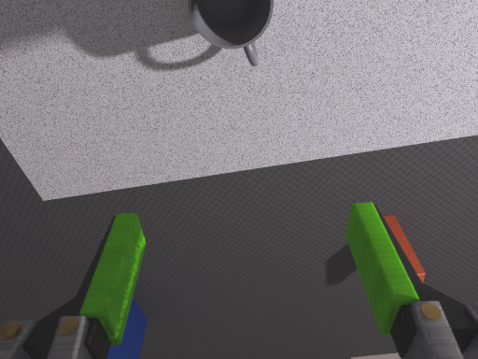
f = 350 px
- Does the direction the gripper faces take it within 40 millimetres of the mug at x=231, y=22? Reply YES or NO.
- YES
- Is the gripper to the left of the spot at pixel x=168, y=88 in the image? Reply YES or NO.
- NO
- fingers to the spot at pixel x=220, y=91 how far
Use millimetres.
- The spot at pixel x=220, y=91 is 389 millimetres away.
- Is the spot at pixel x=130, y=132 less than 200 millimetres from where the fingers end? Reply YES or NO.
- NO
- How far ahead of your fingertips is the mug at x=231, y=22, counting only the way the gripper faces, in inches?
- Approx. 14.4 inches.
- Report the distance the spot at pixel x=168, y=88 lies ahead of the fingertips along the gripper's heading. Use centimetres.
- About 37.3 centimetres, forward only.
